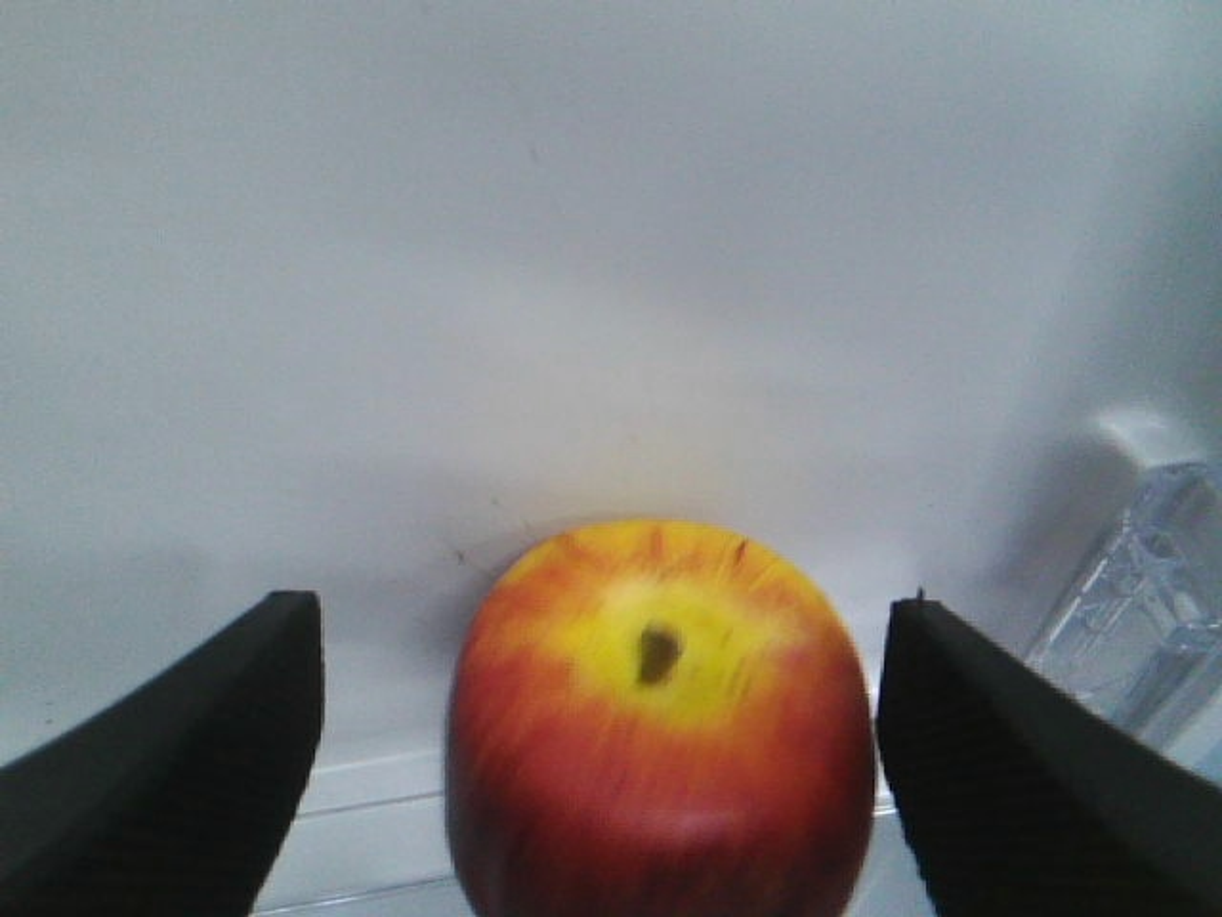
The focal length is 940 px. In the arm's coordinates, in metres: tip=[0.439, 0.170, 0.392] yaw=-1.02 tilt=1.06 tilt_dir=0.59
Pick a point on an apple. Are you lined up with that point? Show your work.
Apple: pixel (659, 744)
Going straight down, the gripper lands at: (611, 702)
Gap right in the picture ≈ 0.006 m
Gap up in the picture ≈ -0.006 m
Picture right, in the arm's axes = (cos(yaw), sin(yaw)) = (cos(-1.02), sin(-1.02)) = (0.523, -0.852)
Picture up, in the arm's axes = (-sin(yaw), cos(yaw)) = (0.852, 0.523)
Move = gap right × picture right + gap up × picture up = 0.006 × (0.523, -0.852) + (-0.006) × (0.852, 0.523) = (-0.002, -0.008) m
Target = tip + move = (0.439, 0.170) + (-0.002, -0.008) = (0.437, 0.162) m
Distance to move = √((-0.002)² + (-0.008)²) = 0.008 m
Lined up (within 0.02 m)? 0.008 < 0.02, so yes
